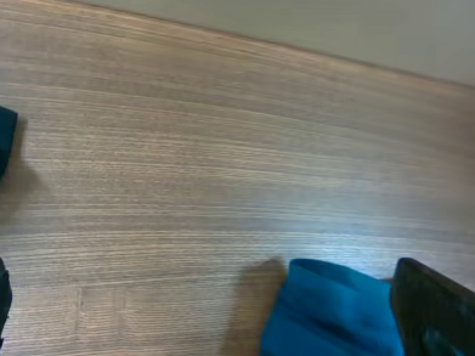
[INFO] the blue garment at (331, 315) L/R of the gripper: Right.
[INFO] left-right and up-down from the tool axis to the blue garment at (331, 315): Right: 0.120 m, then down: 0.242 m.
